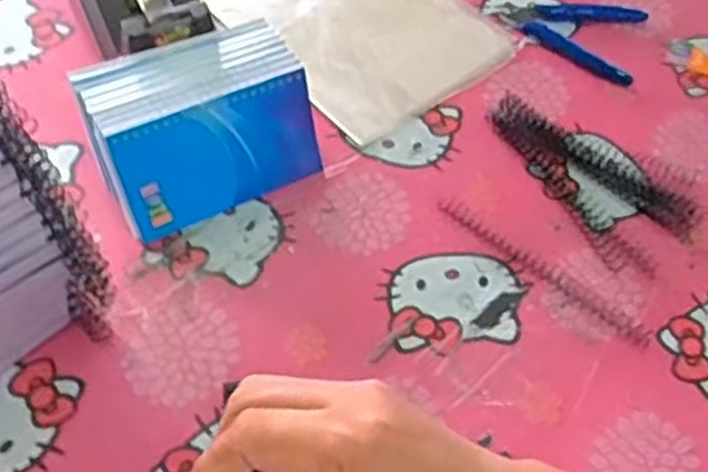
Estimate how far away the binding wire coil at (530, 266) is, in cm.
52.9
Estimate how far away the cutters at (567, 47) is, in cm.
66.2
